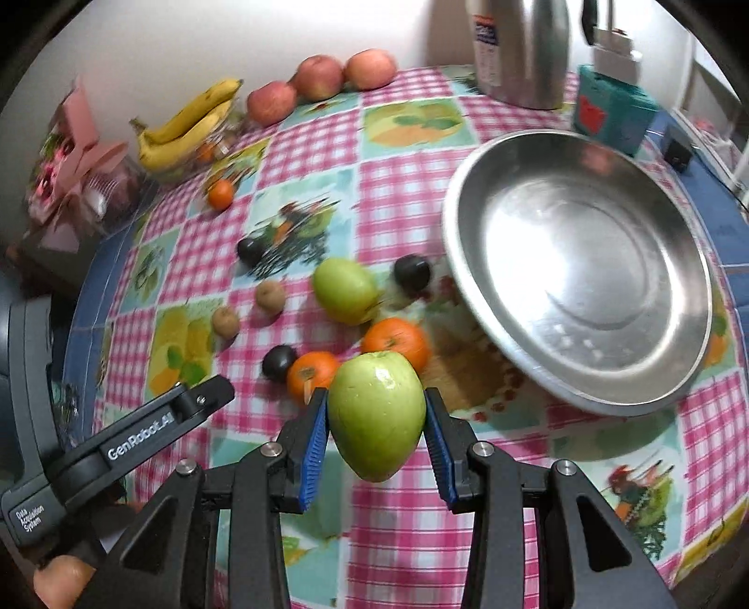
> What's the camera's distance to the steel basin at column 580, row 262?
17.0 centimetres.
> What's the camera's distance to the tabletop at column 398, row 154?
24.6 centimetres.
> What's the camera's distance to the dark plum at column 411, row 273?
18.0 centimetres.
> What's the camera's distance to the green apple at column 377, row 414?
9.5 centimetres.
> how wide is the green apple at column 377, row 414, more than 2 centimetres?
Yes.
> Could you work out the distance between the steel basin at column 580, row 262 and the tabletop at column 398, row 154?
19.2 centimetres.
